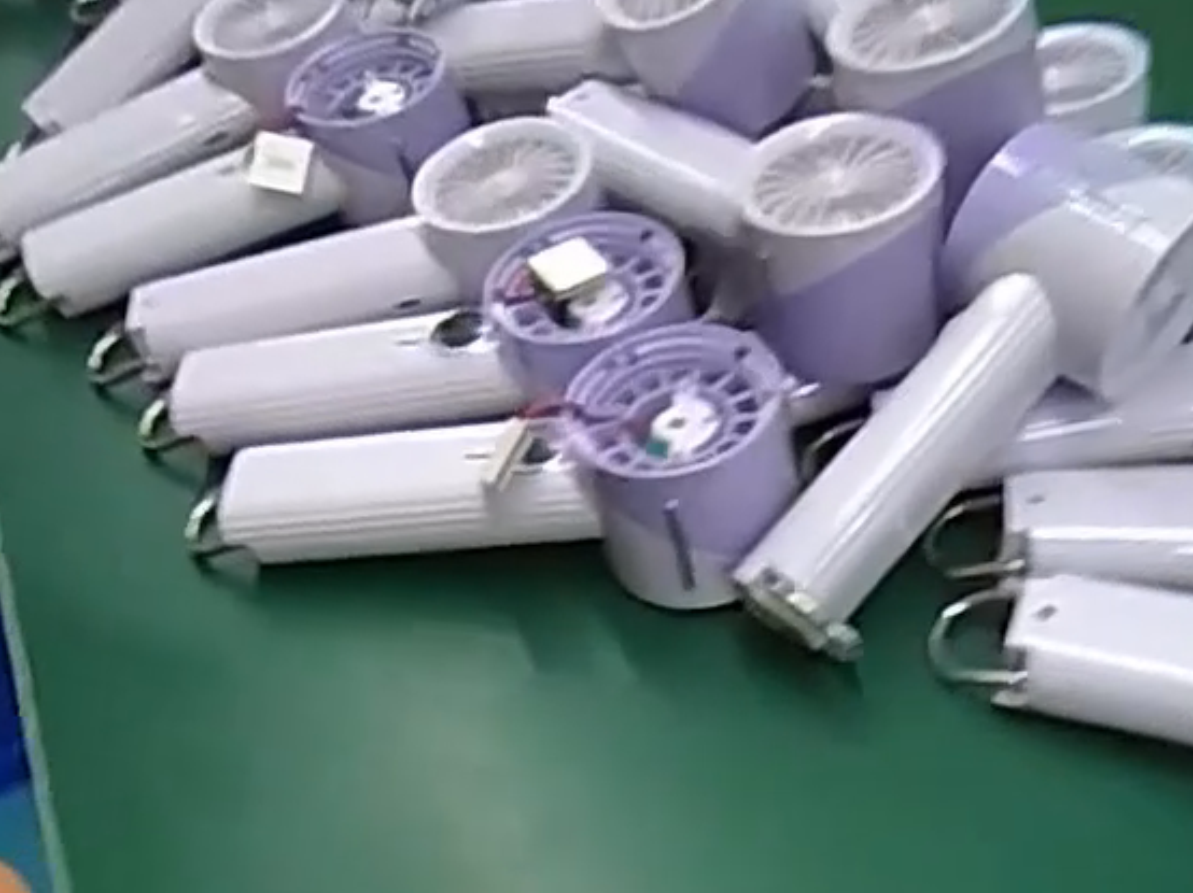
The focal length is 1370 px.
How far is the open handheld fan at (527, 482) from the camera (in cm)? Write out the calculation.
Edges: (237, 451), (793, 498)
Real size ≈ 17.4 cm
Apparent size = √((793 - 237)² + (498 - 451)²) = 558 px
Distance = focal length · real size / apparent size = 1370 · 17.4 / 558 = 42.7 cm
